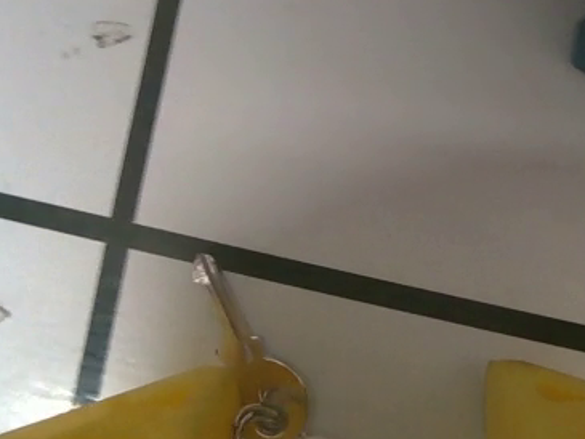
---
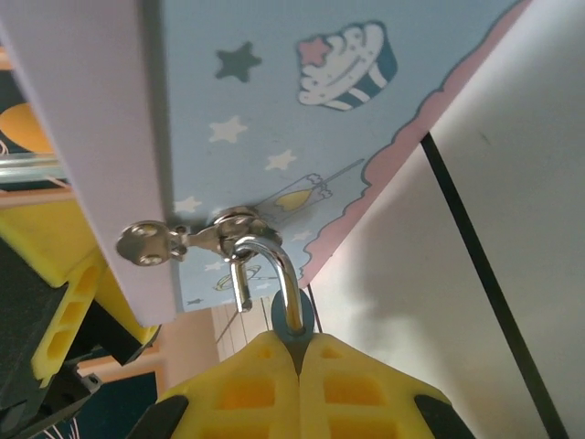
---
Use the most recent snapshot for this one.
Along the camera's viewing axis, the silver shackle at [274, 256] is 0.09 m out.
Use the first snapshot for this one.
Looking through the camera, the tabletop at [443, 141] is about 0.09 m away.
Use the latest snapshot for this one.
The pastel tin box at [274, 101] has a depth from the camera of 0.06 m.
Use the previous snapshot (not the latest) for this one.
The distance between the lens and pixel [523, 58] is 0.09 m.
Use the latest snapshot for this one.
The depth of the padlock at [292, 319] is 0.09 m.
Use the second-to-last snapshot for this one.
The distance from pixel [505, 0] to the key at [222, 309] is 0.06 m.
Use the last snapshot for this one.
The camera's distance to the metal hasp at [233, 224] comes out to 0.09 m.
